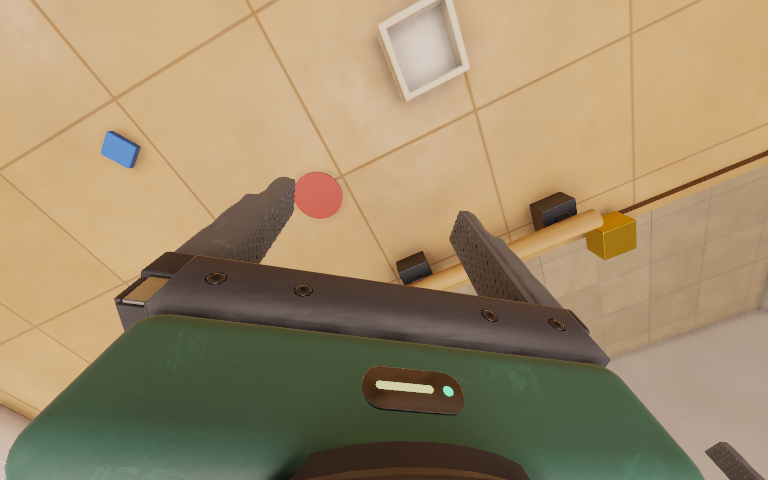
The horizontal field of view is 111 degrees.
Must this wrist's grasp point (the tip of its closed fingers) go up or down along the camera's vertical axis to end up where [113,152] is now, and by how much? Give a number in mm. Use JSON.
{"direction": "up", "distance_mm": 91}

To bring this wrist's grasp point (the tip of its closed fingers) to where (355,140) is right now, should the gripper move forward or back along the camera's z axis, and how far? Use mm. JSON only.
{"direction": "forward", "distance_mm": 179}

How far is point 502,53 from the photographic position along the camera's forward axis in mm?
330

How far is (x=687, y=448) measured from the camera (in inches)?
56.76

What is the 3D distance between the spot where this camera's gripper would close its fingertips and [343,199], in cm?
22.6

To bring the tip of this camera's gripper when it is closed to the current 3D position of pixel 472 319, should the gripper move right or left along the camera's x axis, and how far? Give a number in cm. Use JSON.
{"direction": "right", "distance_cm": 2.8}

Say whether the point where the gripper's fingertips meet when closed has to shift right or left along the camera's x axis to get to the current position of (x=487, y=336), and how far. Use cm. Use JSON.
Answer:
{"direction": "right", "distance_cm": 3.0}

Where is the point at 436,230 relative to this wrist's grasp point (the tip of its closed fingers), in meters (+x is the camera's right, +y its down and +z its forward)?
(0.089, 0.004, 0.248)

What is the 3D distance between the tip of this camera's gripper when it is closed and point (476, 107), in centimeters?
26.3

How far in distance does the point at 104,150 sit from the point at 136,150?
0.037 m

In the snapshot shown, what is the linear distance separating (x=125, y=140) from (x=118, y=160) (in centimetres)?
2.9

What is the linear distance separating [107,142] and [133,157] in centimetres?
2.9

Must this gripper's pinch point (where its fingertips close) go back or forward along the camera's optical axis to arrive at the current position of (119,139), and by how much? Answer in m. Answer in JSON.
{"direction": "forward", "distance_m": 0.151}

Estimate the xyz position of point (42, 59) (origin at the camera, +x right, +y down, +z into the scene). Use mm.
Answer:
(-385, -203, 303)

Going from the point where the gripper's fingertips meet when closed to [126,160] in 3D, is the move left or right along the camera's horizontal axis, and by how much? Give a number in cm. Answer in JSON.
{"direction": "left", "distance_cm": 32.7}

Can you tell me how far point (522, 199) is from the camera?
419mm

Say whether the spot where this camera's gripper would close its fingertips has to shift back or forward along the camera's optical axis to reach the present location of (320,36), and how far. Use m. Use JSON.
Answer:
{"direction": "forward", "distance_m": 0.126}

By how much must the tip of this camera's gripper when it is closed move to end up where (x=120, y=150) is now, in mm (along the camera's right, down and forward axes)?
(-329, -94, 156)

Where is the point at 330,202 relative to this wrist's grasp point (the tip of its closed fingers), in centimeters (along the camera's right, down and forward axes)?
(-7.4, -3.5, 21.1)

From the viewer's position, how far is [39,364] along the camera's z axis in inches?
19.83
